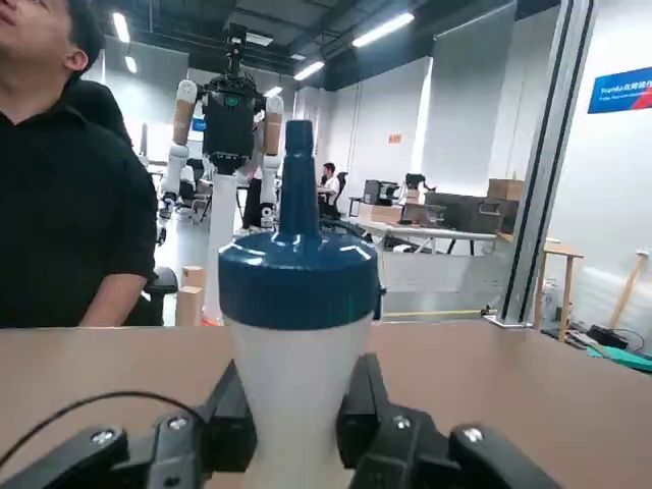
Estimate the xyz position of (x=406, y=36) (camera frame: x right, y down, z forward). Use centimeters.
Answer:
(115.0, -314.3, 578.5)

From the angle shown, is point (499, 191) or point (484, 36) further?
point (484, 36)

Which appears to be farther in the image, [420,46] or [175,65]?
[175,65]

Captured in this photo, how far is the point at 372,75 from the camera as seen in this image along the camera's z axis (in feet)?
20.82

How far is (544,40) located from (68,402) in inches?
196.11

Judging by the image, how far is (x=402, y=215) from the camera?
2.42 m

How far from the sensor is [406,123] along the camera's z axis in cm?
592.1

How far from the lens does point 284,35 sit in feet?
20.76

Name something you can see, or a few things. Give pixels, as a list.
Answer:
- blue cap (295, 267)
- transparent sauce bottle (295, 337)

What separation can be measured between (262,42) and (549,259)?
18.304 ft

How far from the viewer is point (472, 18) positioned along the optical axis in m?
4.96

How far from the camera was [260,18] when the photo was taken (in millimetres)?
5936

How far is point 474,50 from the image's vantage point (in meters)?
4.92

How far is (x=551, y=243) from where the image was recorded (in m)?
2.56

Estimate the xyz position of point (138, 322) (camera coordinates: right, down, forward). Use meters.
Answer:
(-0.458, 0.177, 0.940)

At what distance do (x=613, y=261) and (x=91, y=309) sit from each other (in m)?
3.46

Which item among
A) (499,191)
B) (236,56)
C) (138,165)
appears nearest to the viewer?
(138,165)

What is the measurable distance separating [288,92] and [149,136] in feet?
8.33
